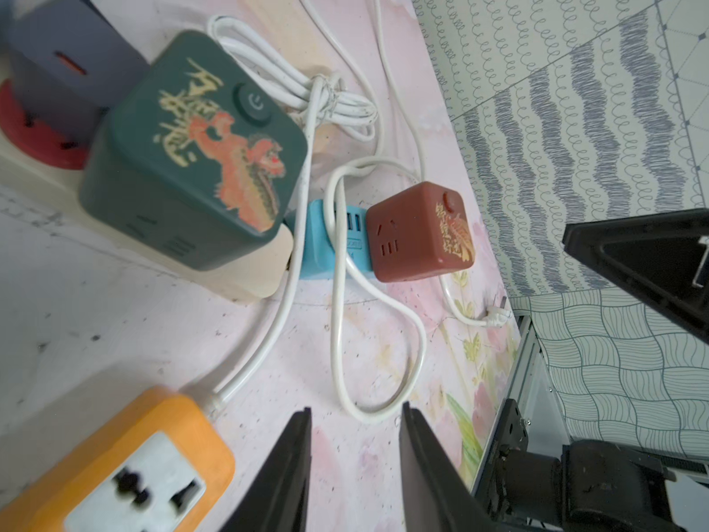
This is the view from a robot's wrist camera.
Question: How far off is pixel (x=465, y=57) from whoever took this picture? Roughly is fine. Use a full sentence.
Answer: Pixel (x=465, y=57) appears at a camera distance of 20 in.

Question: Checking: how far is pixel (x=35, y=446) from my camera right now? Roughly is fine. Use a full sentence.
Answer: The range from the camera to pixel (x=35, y=446) is 5 in.

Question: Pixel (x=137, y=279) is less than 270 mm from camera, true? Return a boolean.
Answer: true

